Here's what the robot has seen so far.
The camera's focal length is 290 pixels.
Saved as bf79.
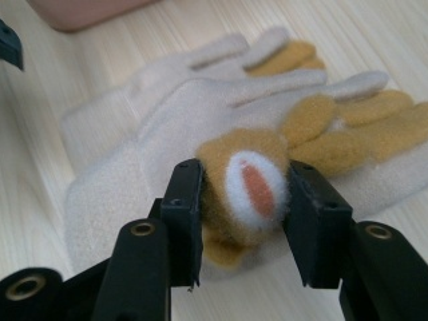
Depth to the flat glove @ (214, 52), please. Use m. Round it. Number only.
0.24
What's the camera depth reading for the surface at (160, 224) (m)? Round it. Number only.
0.06
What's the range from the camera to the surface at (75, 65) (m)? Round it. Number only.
0.24
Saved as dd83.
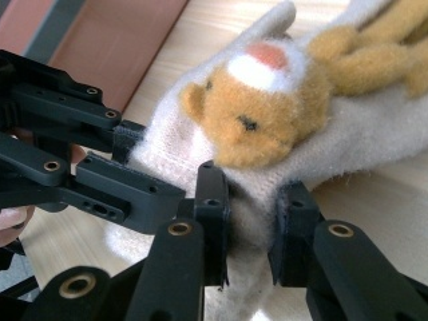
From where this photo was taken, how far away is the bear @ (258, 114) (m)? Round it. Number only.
0.08
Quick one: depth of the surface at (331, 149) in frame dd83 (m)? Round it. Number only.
0.09
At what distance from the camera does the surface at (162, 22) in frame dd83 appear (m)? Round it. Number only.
0.25
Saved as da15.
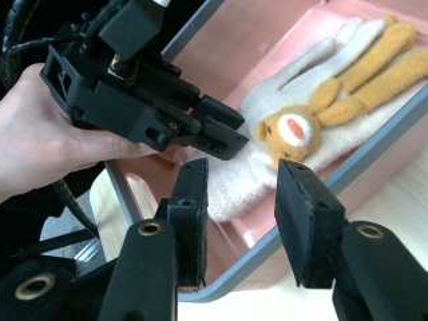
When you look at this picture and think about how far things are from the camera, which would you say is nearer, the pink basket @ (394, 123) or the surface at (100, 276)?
surface at (100, 276)
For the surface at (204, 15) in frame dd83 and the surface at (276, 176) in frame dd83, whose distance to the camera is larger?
surface at (204, 15) in frame dd83
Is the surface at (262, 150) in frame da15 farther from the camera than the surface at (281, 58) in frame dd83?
yes
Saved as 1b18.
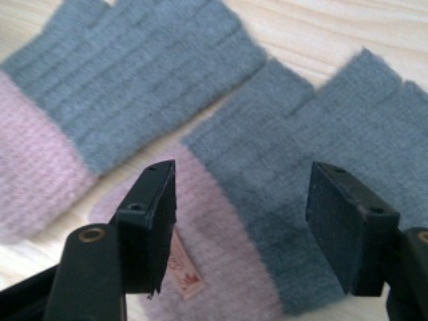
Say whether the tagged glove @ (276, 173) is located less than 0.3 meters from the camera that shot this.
yes
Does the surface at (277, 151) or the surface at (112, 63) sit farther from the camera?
surface at (112, 63)
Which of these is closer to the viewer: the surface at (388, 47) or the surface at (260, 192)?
surface at (260, 192)
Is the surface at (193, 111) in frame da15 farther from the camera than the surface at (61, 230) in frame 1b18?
yes
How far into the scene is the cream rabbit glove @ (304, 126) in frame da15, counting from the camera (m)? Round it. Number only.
0.19
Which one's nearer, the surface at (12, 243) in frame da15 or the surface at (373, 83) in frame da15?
surface at (373, 83) in frame da15
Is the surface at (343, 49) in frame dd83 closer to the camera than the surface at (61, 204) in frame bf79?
yes
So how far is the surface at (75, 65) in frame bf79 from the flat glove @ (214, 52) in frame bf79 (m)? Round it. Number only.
0.11
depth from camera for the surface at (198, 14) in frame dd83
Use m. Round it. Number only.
0.25
